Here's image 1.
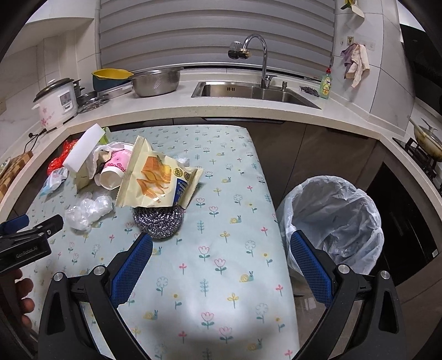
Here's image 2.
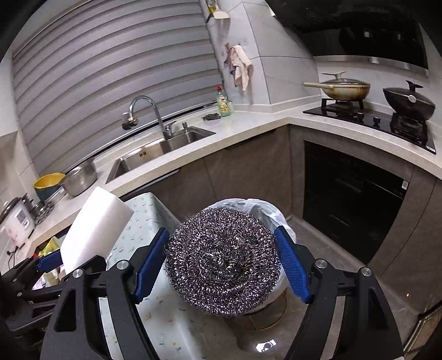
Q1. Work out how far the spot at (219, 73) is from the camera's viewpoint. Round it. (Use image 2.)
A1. 114 centimetres.

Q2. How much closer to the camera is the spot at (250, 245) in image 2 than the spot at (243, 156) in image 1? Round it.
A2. 31 centimetres.

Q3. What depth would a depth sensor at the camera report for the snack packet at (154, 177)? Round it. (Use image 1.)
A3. 24 centimetres.

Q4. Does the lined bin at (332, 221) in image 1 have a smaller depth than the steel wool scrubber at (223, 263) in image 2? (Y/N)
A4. N.

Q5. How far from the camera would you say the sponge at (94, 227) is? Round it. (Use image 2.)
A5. 13 centimetres.

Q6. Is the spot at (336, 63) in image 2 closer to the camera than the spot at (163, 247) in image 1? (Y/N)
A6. N.

